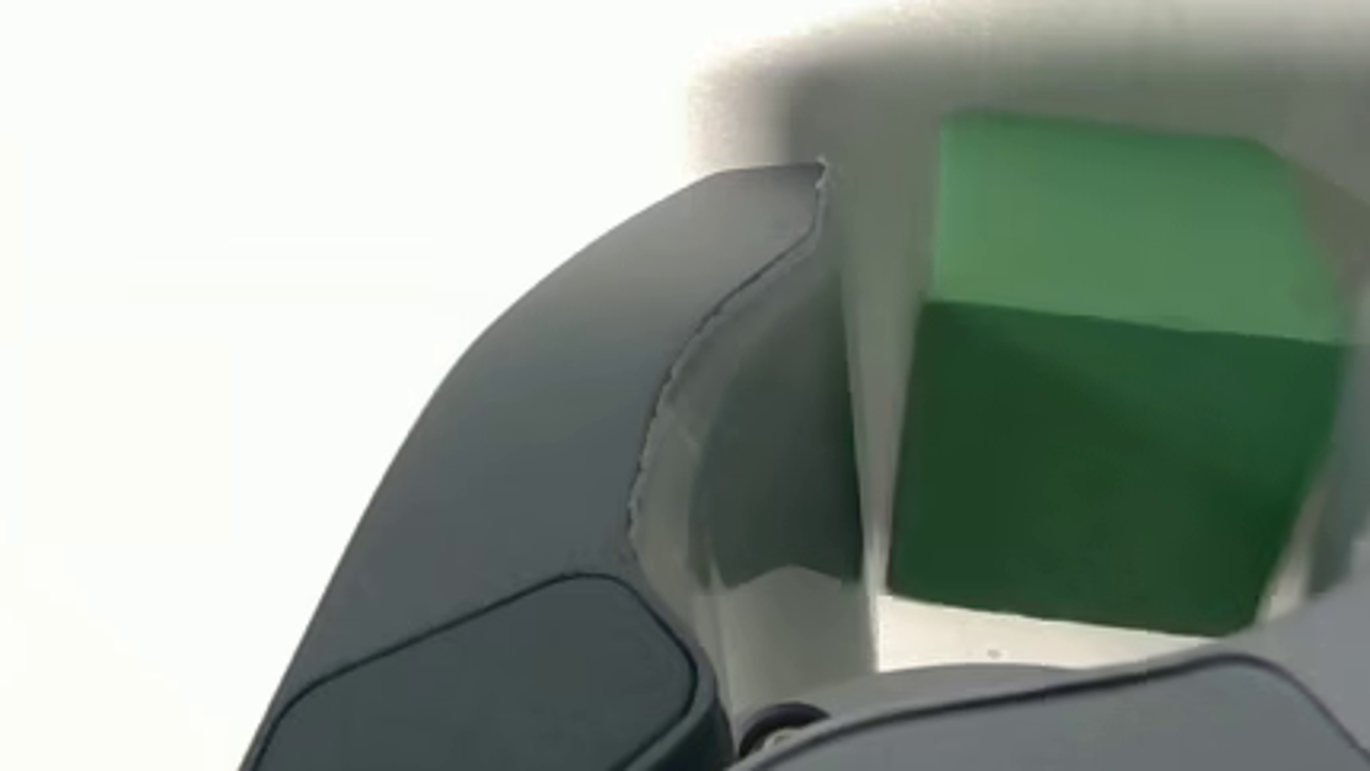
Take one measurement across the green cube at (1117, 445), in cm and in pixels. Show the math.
True span ≈ 5.2 cm
Endpoints: (1098, 623), (1152, 135)
Apparent span = √((1152 - 1098)² + (623 - 135)²) = 491 px
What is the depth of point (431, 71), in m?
0.147
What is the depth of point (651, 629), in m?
0.071
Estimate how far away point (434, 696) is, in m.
0.069
